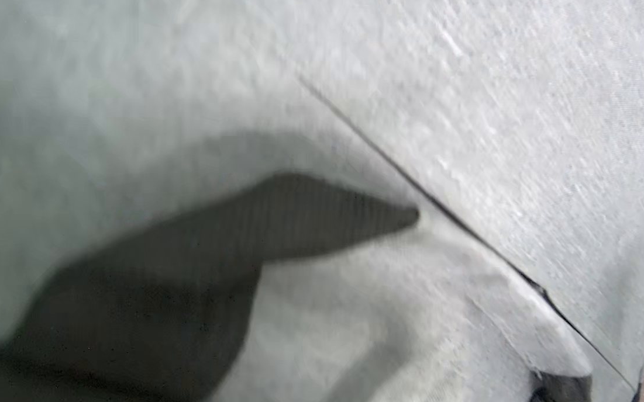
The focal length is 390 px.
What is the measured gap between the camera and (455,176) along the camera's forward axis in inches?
4.64

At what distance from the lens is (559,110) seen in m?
0.155

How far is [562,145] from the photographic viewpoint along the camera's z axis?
0.158 metres

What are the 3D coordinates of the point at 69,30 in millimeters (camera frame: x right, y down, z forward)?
(-44, -28, 67)

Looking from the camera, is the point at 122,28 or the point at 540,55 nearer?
the point at 122,28

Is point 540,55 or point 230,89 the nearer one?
point 230,89

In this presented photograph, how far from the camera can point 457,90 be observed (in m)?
0.117

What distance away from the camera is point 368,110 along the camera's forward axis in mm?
97

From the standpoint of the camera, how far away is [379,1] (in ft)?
0.321

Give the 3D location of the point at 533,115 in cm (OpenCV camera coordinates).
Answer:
(7.6, -2.9, 14.3)

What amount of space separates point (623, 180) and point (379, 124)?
174 millimetres

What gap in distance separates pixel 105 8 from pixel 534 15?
0.137m

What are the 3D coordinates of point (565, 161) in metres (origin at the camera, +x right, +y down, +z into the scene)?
(0.097, -0.015, 0.159)

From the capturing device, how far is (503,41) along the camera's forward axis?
12.9 cm

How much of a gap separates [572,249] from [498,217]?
0.062 meters

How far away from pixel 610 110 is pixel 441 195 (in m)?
0.132

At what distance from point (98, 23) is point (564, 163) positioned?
0.540 feet

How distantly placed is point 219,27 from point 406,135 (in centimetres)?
5.4

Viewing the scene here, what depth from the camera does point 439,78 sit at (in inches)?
4.38

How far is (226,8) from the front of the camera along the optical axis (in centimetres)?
7.8
